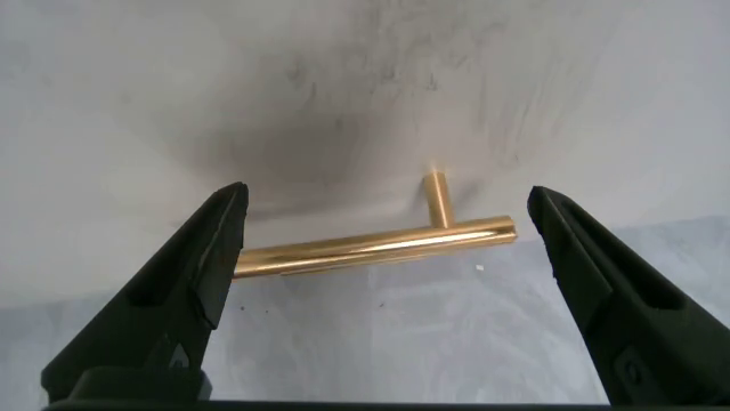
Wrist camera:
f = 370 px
Input: 960 mm — is the surface at (272, 333) closer than that to the camera?
Output: yep
Input: What distance separates the surface at (232, 35) from the camera?
Output: roughly 131 mm
Input: Estimate the camera's range to the surface at (601, 61).
Output: roughly 169 mm
Input: Distance from camera to the surface at (395, 312): does it exceed 900 mm?
Output: nope
Input: Check whether the distance from the camera to the surface at (702, 292) exceeds 1000 mm.
Output: nope
